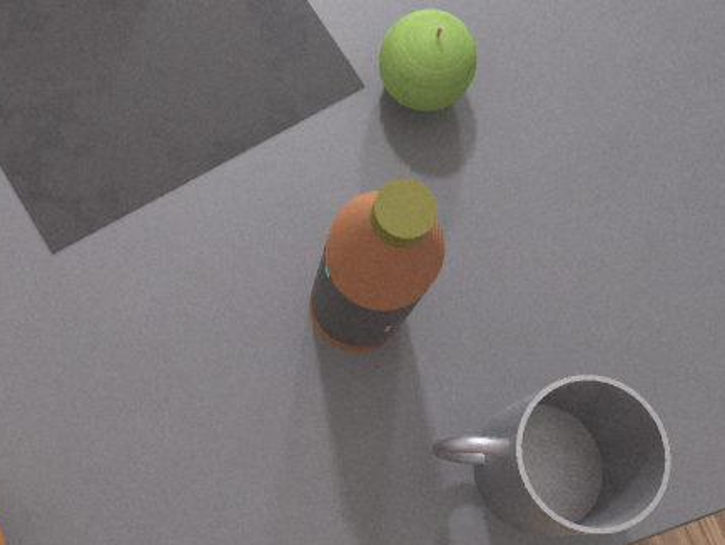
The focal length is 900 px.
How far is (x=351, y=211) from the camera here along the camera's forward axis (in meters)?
0.465

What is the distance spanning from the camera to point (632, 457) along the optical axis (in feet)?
1.755

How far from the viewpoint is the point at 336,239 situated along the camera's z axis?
0.466 m

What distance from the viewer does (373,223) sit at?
431 millimetres

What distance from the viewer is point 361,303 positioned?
1.567 ft

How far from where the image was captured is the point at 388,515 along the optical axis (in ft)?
1.810

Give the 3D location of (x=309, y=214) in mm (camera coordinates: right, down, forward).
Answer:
(-35, -38, 604)

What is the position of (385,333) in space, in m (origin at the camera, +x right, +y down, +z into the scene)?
(0.013, 0.037, 0.541)

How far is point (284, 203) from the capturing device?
0.604 m

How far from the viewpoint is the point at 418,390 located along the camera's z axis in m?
0.578

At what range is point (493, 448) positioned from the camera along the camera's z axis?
19.45 inches
